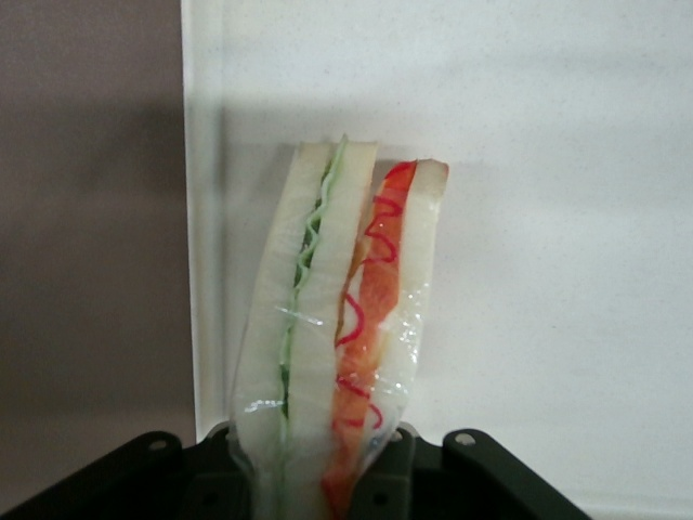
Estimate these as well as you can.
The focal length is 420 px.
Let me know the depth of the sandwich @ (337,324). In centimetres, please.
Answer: 11.5
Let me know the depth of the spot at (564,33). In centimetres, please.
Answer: 15.0
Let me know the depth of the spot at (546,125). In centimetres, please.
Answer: 16.2
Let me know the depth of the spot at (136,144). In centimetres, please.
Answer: 16.3
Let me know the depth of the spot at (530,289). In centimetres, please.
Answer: 19.0
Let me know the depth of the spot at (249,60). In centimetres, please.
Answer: 14.8
